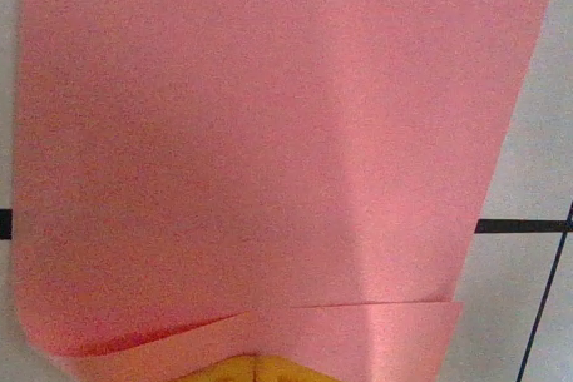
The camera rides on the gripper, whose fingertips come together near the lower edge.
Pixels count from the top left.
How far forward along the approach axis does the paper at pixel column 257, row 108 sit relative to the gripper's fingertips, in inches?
Only counting the approach direction, the paper at pixel column 257, row 108 is forward of the fingertip plane by 0.3 in.

